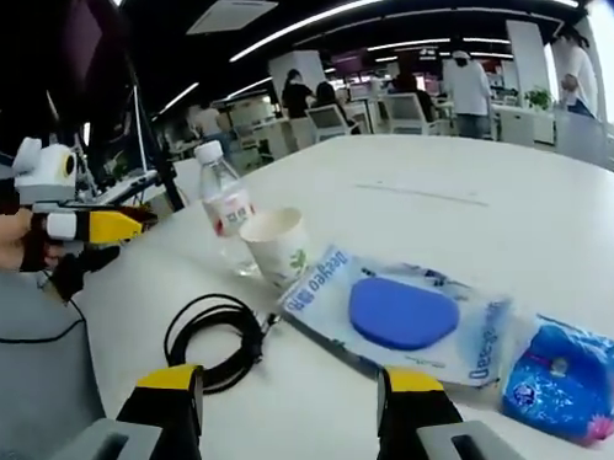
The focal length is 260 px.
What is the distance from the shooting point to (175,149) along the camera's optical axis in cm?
510.5

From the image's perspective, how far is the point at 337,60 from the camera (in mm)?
3023

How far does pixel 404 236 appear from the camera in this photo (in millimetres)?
336

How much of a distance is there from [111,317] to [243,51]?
5652mm

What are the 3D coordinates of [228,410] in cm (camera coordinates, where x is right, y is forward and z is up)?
(-6.2, 16.6, -14.5)

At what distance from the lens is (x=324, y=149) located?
3.165ft

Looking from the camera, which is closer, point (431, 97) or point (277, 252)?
point (277, 252)

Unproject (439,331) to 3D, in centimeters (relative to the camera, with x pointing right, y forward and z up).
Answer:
(11.1, 18.2, -8.0)

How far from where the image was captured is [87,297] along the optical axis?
385 millimetres

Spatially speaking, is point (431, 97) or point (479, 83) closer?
point (479, 83)

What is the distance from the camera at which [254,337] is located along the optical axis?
0.219 meters

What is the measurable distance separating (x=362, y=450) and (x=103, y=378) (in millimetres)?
294

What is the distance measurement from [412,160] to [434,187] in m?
0.212

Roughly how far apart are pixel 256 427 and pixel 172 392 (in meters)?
0.122

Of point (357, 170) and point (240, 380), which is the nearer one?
point (240, 380)

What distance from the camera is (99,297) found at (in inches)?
14.80

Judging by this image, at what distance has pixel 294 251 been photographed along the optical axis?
0.258 m

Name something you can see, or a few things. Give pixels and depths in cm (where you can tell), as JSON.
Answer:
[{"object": "coiled black cable", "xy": [214, 337]}, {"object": "clear printed bag", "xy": [404, 313]}, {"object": "paper cup", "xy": [276, 246], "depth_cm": 24.7}, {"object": "clear water bottle", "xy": [224, 206]}, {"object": "white table", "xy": [522, 226]}, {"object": "blue packet", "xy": [566, 376]}]
